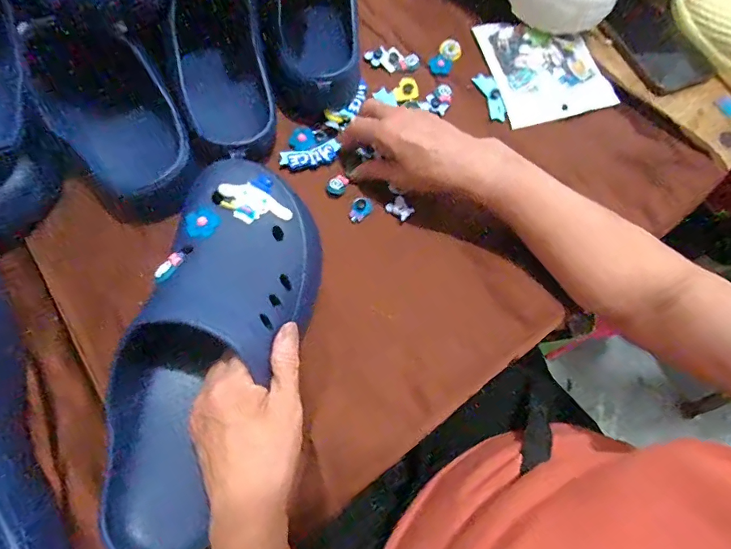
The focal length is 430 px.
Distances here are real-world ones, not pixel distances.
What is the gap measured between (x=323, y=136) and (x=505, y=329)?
258 millimetres

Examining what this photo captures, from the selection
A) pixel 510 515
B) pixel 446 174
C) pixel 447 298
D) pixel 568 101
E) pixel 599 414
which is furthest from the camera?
pixel 599 414

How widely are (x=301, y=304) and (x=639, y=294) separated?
262 mm

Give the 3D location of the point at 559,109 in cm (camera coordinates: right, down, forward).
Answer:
(20.5, -17.4, 45.5)

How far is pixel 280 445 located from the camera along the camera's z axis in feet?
0.868

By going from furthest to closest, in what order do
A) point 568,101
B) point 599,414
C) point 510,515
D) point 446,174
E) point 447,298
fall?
point 599,414 → point 568,101 → point 447,298 → point 446,174 → point 510,515

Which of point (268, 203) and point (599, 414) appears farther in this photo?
point (599, 414)

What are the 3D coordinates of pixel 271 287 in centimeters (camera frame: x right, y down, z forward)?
(-7.0, 1.0, 32.2)

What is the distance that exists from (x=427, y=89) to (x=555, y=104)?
0.135 m

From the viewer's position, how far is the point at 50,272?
1.229 feet

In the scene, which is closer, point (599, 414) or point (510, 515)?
point (510, 515)

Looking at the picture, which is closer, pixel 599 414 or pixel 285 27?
pixel 285 27

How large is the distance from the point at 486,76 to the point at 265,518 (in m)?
0.466

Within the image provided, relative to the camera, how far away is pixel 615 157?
1.358 feet

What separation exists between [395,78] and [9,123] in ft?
1.178

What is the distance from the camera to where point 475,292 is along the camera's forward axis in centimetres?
39.1

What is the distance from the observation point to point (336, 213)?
1.361ft

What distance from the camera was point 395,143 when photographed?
1.186 ft

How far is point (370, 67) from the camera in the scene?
475 millimetres

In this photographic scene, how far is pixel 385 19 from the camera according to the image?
491mm

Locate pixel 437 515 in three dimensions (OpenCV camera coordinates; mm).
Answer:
(62, 210, 375)

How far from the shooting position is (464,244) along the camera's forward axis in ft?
1.306

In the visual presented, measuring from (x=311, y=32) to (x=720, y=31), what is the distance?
437mm
